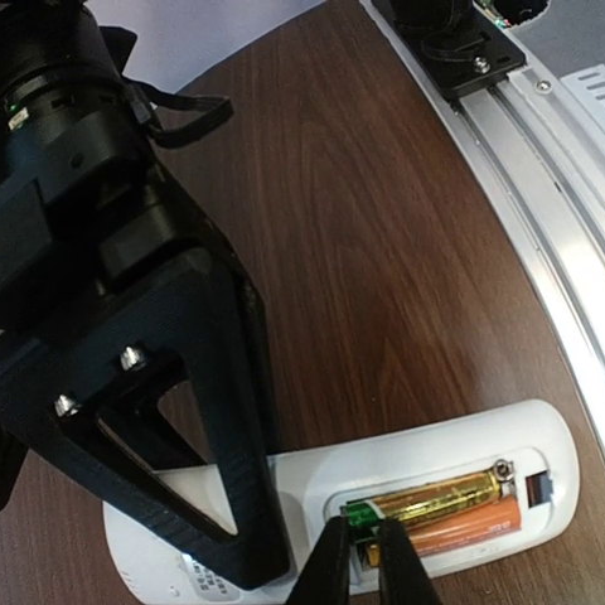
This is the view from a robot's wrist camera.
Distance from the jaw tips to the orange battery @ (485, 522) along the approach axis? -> 0.2 inches.
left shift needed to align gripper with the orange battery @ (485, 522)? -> No.
